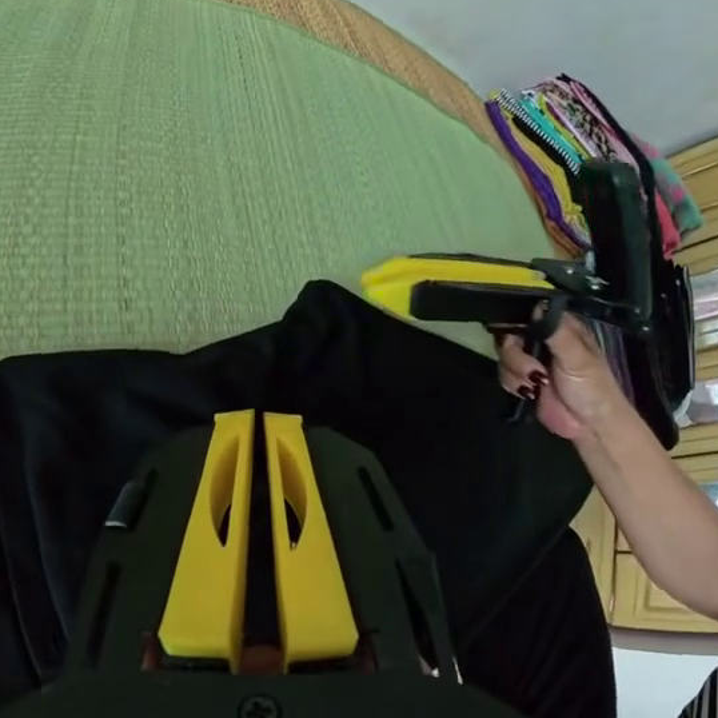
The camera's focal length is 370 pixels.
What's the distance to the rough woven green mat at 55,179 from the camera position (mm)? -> 216 mm
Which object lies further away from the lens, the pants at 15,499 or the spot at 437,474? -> the spot at 437,474
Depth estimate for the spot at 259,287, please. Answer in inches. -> 12 in
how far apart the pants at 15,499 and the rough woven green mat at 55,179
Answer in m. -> 0.25 m
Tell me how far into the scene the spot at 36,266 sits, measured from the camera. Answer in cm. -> 19 cm
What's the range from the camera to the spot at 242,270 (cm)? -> 31 cm
